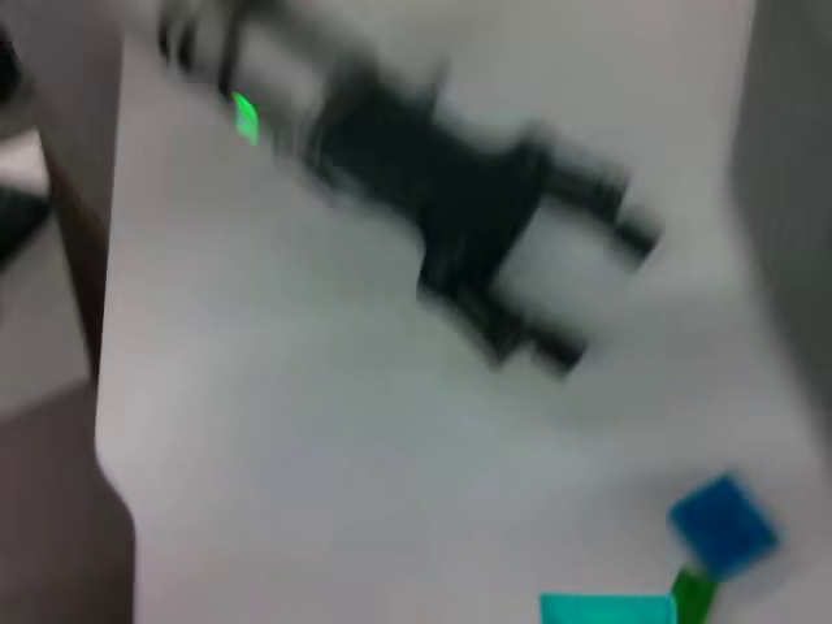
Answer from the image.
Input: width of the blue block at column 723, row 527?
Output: about 1.3 in
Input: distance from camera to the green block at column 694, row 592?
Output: about 12.2 in
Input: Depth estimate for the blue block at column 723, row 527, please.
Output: about 12.7 in
